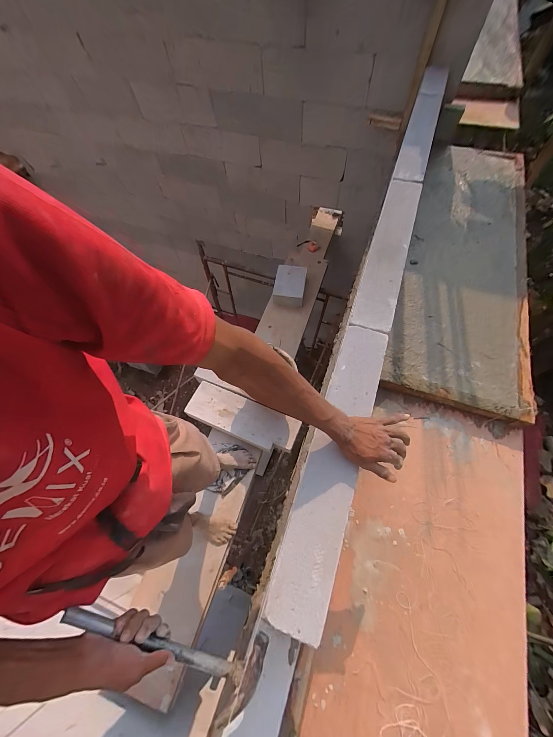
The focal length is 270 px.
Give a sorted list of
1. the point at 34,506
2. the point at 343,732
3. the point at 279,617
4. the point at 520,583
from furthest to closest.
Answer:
1. the point at 520,583
2. the point at 343,732
3. the point at 279,617
4. the point at 34,506

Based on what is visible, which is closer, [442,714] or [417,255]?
[442,714]

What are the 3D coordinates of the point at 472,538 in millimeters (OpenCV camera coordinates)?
(520, 453, 713)

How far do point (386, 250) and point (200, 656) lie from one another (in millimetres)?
997

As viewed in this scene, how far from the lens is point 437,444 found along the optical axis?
32.45 inches

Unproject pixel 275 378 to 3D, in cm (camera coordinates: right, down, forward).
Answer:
(-0.1, 1.4, 39.6)

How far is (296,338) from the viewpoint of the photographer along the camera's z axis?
1.807 m

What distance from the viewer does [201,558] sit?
1.202 meters

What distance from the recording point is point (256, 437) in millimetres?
1376

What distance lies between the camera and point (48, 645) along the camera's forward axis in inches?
14.05

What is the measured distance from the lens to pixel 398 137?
72.22 inches

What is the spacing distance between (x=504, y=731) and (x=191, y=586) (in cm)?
103.6

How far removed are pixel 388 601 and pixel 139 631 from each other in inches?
23.26

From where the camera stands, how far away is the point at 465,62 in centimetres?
155.3

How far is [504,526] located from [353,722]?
0.578m

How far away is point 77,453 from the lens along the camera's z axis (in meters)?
0.251

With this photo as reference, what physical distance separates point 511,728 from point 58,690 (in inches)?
34.92

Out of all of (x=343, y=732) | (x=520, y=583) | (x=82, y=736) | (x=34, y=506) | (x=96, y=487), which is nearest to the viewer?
(x=34, y=506)

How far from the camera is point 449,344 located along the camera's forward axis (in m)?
0.919

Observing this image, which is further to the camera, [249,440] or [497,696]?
[249,440]

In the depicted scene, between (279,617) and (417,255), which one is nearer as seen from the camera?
(279,617)

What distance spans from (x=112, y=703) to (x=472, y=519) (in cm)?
149.2

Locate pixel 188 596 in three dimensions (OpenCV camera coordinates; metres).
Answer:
(-0.367, 0.958, 1.126)
